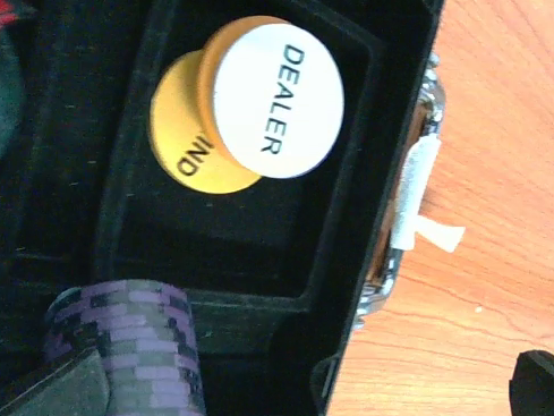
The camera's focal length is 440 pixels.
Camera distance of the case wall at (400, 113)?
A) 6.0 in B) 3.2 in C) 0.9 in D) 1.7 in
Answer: A
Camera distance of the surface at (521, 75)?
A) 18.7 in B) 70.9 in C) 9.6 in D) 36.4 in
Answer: C
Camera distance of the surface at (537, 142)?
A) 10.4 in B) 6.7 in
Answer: A
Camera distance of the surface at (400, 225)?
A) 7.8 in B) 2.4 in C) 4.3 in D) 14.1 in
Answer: A
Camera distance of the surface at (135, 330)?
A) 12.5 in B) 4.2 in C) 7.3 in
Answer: B
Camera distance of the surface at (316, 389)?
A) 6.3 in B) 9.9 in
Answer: A
